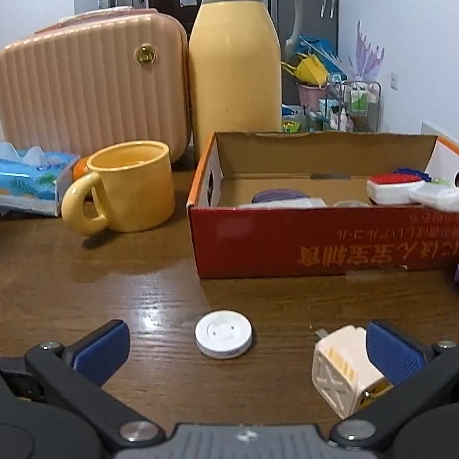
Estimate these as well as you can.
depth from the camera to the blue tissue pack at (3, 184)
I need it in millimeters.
about 399 millimeters
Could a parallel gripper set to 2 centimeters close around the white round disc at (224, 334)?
nope
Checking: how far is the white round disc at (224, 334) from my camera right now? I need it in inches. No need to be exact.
about 10 inches
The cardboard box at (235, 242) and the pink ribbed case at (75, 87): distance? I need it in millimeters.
about 357 millimeters
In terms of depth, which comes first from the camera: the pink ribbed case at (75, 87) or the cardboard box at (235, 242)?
the cardboard box
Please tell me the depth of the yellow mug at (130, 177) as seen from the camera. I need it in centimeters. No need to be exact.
about 36 centimeters
